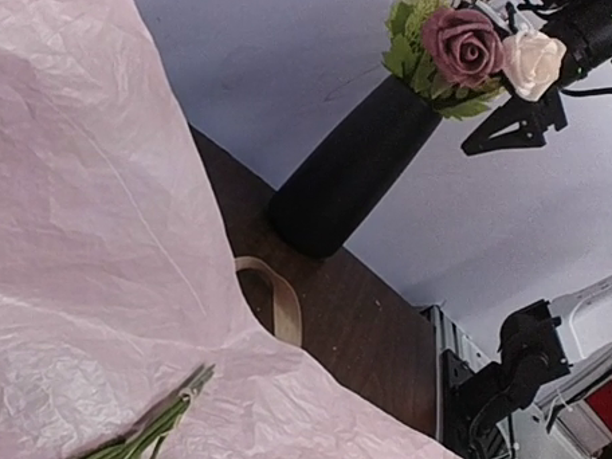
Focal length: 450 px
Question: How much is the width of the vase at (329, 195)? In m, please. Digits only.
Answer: 0.086

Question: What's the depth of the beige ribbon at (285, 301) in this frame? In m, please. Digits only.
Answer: 0.406

